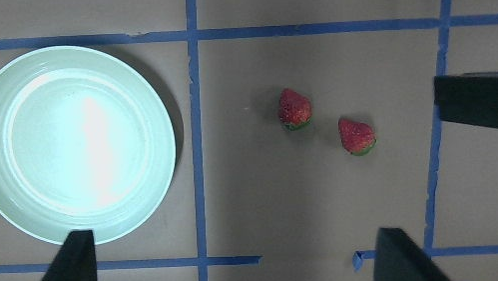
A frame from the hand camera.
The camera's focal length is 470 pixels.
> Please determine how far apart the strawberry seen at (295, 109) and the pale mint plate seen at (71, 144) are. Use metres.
0.221 m
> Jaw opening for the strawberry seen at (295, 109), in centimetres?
3.1 cm
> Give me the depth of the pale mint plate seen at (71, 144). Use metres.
0.463 m
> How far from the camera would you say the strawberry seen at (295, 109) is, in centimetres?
43.2 cm
